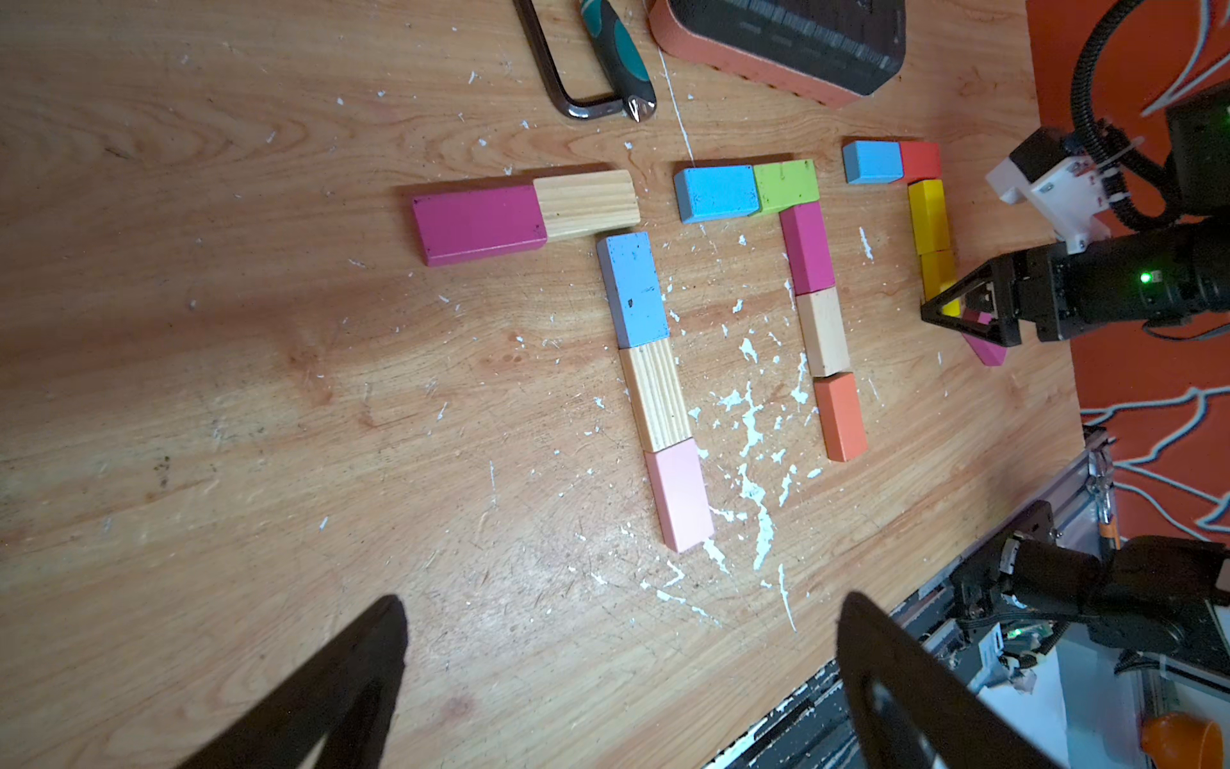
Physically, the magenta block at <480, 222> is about 60 mm in length.
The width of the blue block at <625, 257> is 31 mm.
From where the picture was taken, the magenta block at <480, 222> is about 211 mm away.
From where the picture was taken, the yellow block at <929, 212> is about 389 mm away.
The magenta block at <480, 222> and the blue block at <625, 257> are 80 mm apart.
